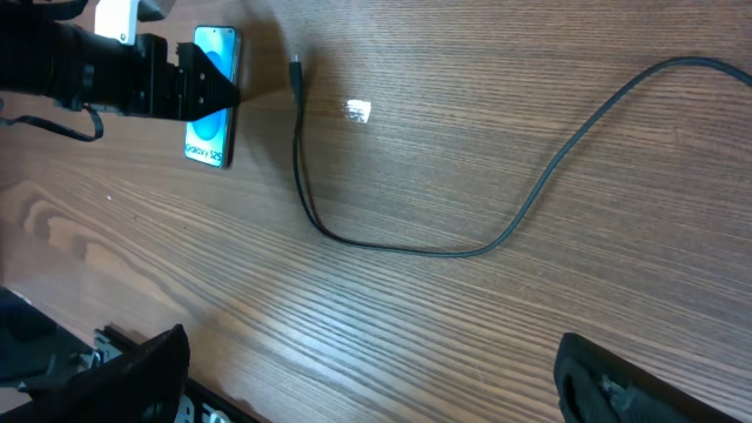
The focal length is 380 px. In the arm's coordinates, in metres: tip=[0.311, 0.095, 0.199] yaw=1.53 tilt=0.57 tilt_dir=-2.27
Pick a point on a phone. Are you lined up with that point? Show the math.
Phone: pixel (215, 39)
Spot straight below the gripper: (502, 235)
Gap right in the picture ≈ -0.289 m
Gap up in the picture ≈ 0.183 m
Picture right, in the arm's axes = (cos(yaw), sin(yaw)) = (cos(1.53), sin(1.53)) = (0.041, 0.999)
Picture up, in the arm's axes = (-sin(yaw), cos(yaw)) = (-0.999, 0.041)
Move = gap right × picture right + gap up × picture up = -0.289 × (0.041, 0.999) + 0.183 × (-0.999, 0.041) = (-0.195, -0.281) m
Goal = tip + move = (0.311, 0.095) + (-0.195, -0.281) = (0.116, -0.186) m
Distance to move = √((-0.195)² + (-0.281)²) = 0.342 m
Lined up (within 0.02 m)? 0.342 ≥ 0.02, so no
